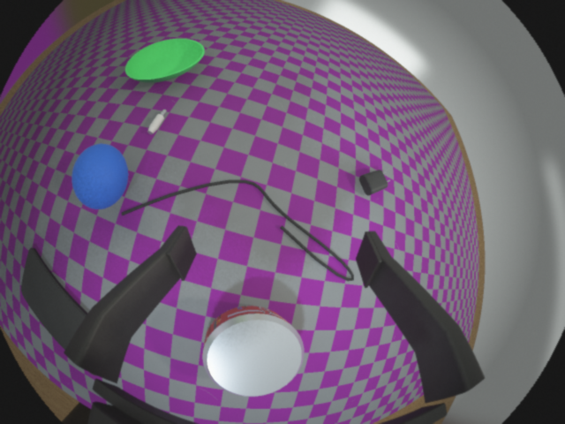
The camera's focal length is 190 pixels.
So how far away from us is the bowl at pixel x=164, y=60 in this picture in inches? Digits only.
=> 7.3
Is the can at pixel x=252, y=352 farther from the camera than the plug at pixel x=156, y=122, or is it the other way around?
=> plug
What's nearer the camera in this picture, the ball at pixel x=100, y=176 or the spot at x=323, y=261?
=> ball at pixel x=100, y=176
